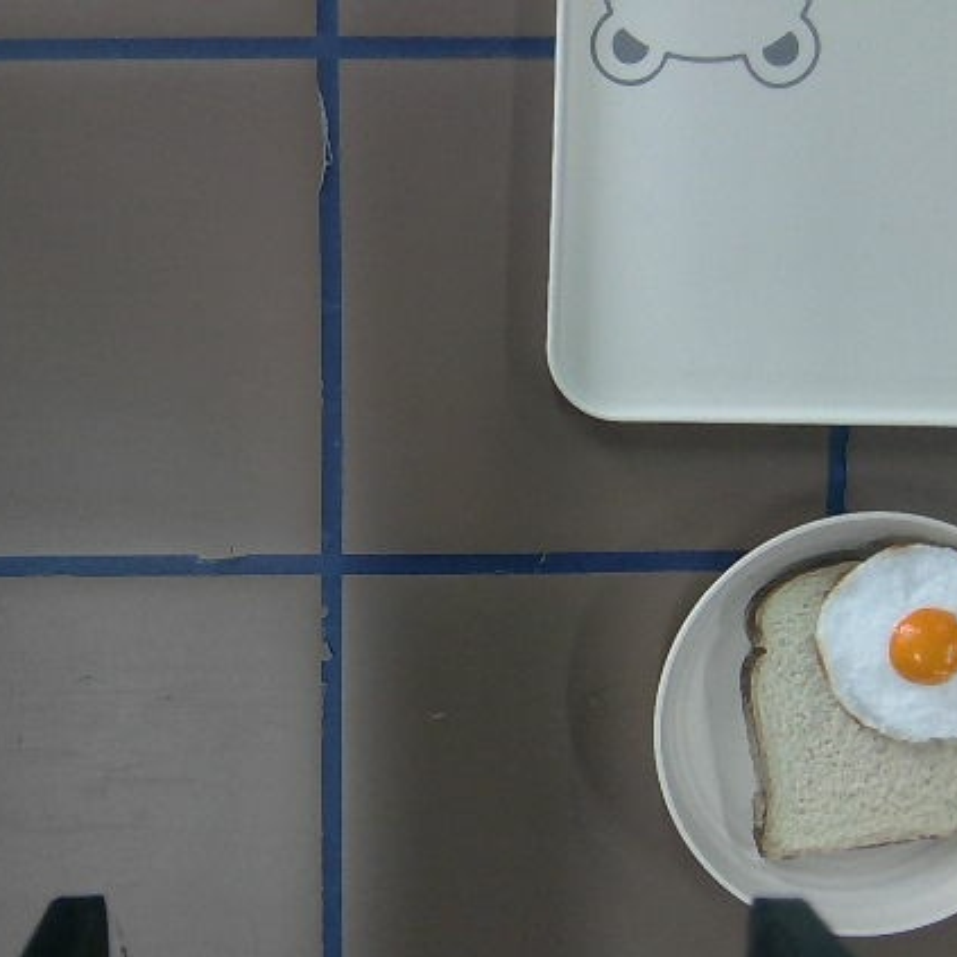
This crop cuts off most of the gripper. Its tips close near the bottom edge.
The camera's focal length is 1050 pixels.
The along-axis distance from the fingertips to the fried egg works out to 0.315 metres.
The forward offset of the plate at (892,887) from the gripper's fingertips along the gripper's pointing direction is 0.325 metres.
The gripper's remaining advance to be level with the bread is 0.322 metres.
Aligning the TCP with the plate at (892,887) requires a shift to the right.
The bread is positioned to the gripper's right.
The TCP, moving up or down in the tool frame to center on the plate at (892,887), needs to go 0.142 metres down.
